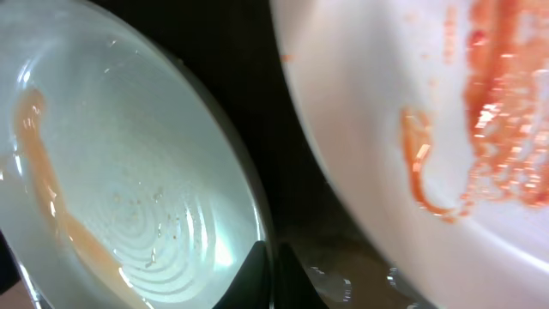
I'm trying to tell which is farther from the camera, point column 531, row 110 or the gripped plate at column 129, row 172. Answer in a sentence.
Between point column 531, row 110 and the gripped plate at column 129, row 172, the one lying at greater depth is the gripped plate at column 129, row 172.
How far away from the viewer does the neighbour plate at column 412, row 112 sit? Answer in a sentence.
In camera coordinates, the neighbour plate at column 412, row 112 has a depth of 7.2 cm.
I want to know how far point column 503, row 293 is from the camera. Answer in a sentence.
The depth of point column 503, row 293 is 7.4 cm.
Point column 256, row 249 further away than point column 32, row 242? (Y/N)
N
